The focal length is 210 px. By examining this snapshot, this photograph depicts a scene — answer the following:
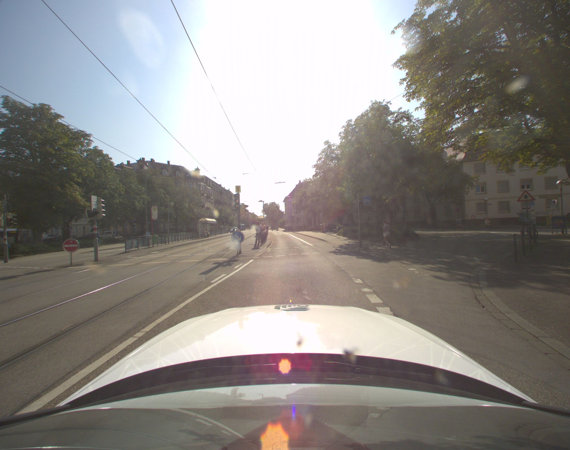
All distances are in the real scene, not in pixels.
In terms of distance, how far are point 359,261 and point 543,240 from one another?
1145 centimetres

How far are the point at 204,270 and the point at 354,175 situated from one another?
14.4 metres

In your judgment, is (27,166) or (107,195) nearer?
(27,166)

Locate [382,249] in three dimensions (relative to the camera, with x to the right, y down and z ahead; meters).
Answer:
(5.15, 1.41, 11.71)

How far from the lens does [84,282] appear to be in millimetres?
6466

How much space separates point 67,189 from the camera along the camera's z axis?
754 inches

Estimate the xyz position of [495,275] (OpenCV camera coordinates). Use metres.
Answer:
(5.46, 1.35, 5.63)

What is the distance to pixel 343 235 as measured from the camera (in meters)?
22.4

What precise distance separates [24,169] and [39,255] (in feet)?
22.3

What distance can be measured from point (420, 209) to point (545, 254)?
38.9 meters

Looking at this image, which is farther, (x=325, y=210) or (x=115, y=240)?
(x=325, y=210)

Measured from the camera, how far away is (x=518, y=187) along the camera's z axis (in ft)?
103

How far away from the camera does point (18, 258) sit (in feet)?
50.0

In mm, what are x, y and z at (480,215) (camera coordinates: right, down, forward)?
(29395, -1185, 32726)

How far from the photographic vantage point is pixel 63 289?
224 inches

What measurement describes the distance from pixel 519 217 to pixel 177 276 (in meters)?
44.8

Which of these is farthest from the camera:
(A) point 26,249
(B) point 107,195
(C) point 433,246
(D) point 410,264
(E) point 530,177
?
(E) point 530,177

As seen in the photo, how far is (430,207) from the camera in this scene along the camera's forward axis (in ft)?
134

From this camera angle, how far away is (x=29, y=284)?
21.9ft

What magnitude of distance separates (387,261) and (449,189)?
30.7 metres

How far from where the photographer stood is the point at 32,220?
1891 cm

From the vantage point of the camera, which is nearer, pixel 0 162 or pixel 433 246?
pixel 433 246

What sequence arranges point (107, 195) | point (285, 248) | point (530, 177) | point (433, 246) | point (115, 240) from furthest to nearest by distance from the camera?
point (530, 177) > point (115, 240) > point (107, 195) > point (285, 248) > point (433, 246)
